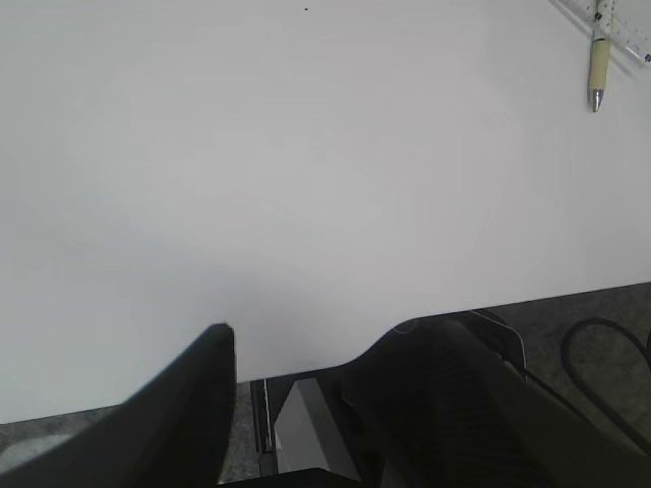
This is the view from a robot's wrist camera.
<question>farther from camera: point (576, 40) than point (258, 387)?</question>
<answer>no</answer>
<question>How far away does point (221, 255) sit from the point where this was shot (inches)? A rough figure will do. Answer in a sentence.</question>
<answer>Its depth is about 13 in.</answer>
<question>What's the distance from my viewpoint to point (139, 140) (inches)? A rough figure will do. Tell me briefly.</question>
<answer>13 in, roughly.</answer>
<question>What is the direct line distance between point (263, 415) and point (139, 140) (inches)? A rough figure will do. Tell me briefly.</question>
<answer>Around 36 in.</answer>
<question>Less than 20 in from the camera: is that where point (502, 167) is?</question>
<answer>yes</answer>
